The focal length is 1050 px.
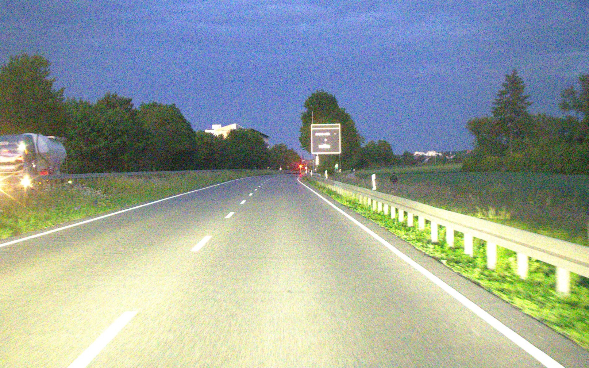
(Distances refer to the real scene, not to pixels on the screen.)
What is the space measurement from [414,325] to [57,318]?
11.6ft

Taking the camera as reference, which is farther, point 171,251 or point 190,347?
point 171,251

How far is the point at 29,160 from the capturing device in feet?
206

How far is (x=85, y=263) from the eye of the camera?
16.3 m

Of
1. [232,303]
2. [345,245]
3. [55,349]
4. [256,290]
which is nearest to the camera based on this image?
[55,349]

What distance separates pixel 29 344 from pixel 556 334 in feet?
15.6

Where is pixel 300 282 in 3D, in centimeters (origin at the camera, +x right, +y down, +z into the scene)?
(10, 134, 1382)

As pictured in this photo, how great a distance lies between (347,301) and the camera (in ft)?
39.1

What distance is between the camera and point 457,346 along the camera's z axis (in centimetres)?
897

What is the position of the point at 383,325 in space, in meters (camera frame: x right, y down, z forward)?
(0.87, 1.39, 10.13)

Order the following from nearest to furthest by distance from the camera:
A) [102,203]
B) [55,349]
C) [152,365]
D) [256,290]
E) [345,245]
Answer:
[152,365] → [55,349] → [256,290] → [345,245] → [102,203]

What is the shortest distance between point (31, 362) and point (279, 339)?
7.38 feet

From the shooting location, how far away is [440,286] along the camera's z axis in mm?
13375

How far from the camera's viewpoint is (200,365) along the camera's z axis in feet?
26.6

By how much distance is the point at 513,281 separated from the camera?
48.4ft

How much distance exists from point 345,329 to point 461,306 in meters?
2.13

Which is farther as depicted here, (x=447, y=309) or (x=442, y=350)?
(x=447, y=309)

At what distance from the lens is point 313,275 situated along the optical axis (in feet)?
48.2

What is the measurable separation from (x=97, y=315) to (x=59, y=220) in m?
15.6

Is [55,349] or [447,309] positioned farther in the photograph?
[447,309]

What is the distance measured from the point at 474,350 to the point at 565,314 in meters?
2.34

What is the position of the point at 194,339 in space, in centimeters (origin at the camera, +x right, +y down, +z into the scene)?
(-88, 141, 940)

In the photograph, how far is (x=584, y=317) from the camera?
33.6 ft
